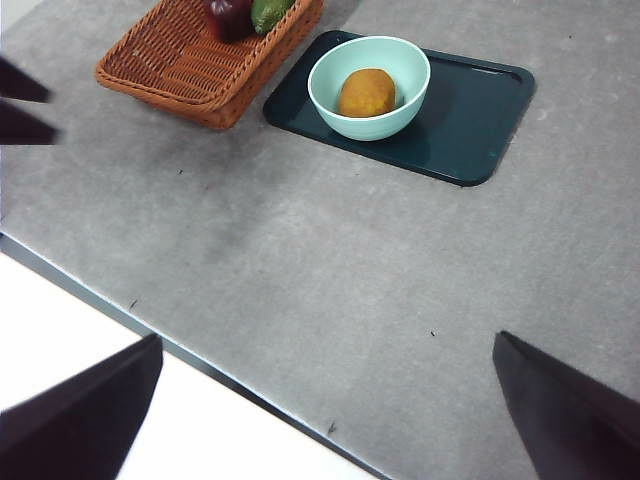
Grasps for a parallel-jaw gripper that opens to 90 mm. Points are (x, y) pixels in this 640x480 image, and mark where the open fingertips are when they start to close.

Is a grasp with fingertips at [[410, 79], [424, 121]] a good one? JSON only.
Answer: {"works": false, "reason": "finger_hits_object"}

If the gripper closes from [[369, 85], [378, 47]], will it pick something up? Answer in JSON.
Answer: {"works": true}

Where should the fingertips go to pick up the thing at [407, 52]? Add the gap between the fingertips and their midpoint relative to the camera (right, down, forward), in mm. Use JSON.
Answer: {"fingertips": [[385, 95], [438, 87]], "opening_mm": 53, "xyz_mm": [86, -151, 463]}

